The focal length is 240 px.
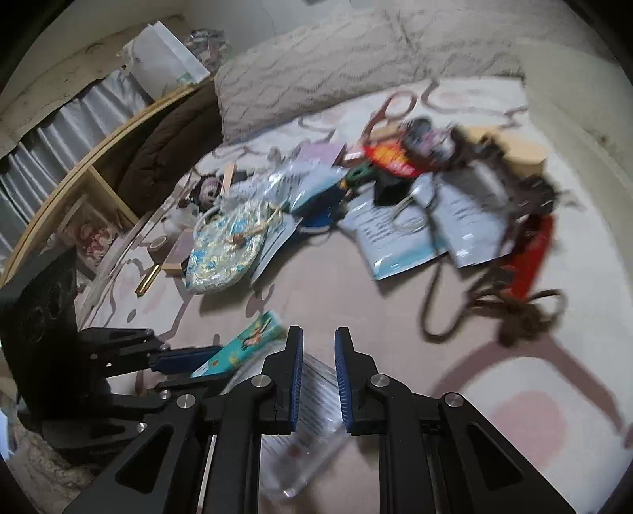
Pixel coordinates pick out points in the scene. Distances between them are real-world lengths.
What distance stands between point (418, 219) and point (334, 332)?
0.301 feet

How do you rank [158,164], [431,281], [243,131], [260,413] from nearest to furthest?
[260,413]
[431,281]
[158,164]
[243,131]

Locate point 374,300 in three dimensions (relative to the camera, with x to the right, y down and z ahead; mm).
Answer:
(32, 16, 137)

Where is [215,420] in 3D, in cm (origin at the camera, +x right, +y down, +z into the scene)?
(-3.3, 4.7, 6.3)

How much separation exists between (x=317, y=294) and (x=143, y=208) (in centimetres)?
67.9

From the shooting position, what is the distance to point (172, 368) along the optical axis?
0.14m

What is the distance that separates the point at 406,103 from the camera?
30.1cm

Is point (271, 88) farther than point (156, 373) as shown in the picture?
Yes

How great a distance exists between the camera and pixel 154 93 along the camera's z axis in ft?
2.10

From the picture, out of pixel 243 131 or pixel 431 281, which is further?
pixel 243 131

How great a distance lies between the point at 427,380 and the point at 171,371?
0.534 ft

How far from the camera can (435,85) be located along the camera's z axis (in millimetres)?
276

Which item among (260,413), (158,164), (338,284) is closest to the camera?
(260,413)

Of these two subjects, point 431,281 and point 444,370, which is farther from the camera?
point 431,281

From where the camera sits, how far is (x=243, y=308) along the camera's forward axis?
0.597 feet

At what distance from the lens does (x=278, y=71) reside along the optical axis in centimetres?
53.2

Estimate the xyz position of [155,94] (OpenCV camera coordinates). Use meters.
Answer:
(-0.689, -0.751, 0.644)

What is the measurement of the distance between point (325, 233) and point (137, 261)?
14.52 inches

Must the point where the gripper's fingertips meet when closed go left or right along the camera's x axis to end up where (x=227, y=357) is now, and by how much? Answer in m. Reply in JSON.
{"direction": "left", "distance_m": 0.061}

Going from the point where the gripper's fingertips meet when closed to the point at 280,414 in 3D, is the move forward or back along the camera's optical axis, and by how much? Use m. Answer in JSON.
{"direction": "back", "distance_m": 0.064}

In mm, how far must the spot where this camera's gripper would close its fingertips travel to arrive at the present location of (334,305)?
26

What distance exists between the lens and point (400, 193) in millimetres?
170

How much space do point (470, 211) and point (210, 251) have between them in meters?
0.21

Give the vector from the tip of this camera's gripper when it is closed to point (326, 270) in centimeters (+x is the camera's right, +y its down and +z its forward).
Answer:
(0.4, -3.8, 4.1)

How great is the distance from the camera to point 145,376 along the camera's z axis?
0.18m

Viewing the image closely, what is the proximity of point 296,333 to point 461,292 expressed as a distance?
0.09 meters

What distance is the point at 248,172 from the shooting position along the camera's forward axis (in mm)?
384
